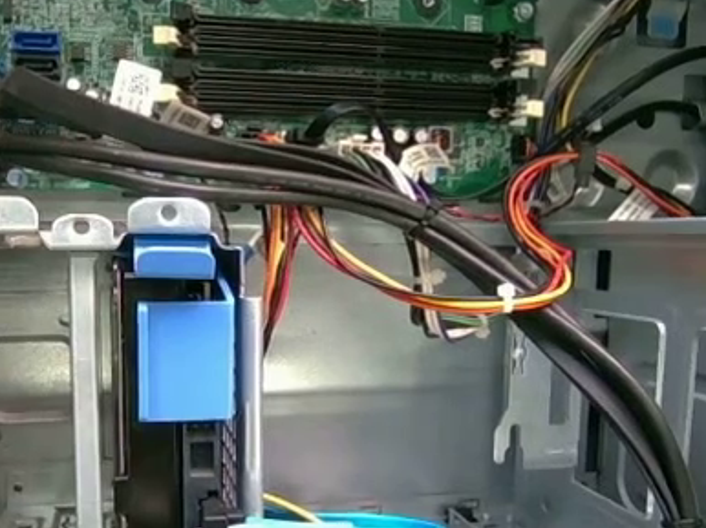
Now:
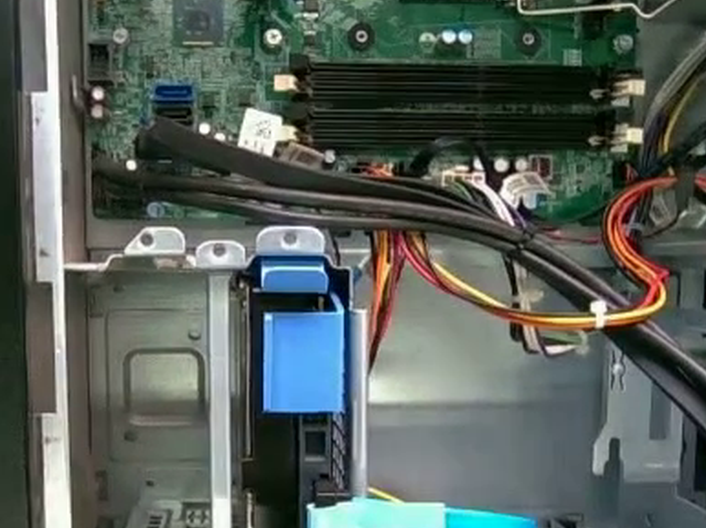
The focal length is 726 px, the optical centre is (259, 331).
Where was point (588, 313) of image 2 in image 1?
[494, 296]
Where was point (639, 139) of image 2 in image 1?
[538, 113]
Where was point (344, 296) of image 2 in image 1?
[234, 282]
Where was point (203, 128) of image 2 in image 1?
[72, 84]
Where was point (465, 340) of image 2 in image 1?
[361, 323]
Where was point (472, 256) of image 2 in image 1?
[372, 234]
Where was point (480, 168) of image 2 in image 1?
[378, 138]
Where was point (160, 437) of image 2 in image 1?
[28, 435]
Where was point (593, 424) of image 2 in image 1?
[493, 410]
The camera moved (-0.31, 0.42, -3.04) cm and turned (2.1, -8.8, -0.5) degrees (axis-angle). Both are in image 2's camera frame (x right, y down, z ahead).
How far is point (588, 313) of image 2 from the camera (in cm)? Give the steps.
Match in image 1: (494, 296)
Lens distortion: small
With the camera's turn undone = (494, 296) rotated by (-2.1, 8.8, 0.5) degrees = (625, 324)
Parallax in x = 625 - 588 = 37 px
Pixels from centre = 625 - 259 = 366 px
Depth = (focal length × move right - pixels from centre × move ahead) / parallax = (726 × (-0.31) - 366 × (-3.04)) / 37 = (-225.06 - (-1112.64)) / 37 = 887.58 / 37 = 24.0 cm
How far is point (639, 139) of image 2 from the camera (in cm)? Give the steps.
Match in image 1: (538, 113)
Lens distortion: small
With the camera's turn undone = (538, 113) rotated by (-2.1, 8.8, 0.5) degrees = (673, 130)
Parallax in x = 673 - 639 = 34 px
Pixels from centre = 673 - 259 = 414 px
Depth = (focal length × move right - pixels from centre × move ahead) / parallax = (726 × (-0.31) - 414 × (-3.04)) / 34 = (-225.06 - (-1258.56)) / 34 = 1033.5 / 34 = 30.4 cm
